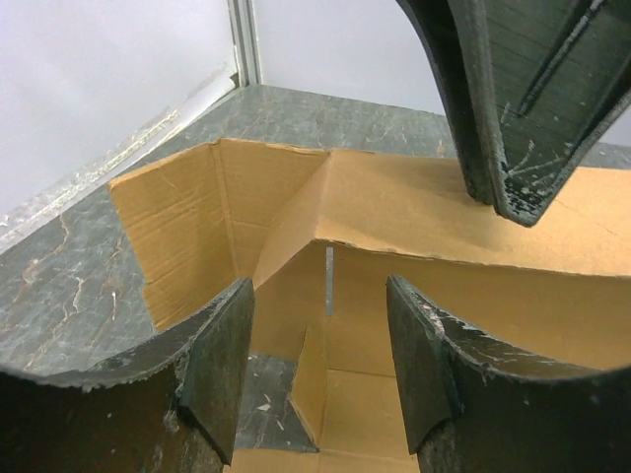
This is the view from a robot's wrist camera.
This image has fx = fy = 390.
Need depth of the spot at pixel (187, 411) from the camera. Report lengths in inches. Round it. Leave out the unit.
3
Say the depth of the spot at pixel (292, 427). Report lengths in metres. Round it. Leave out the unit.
0.26
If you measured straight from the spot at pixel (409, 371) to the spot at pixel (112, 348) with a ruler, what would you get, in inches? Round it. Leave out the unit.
11
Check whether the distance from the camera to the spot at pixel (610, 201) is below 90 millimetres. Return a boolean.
False
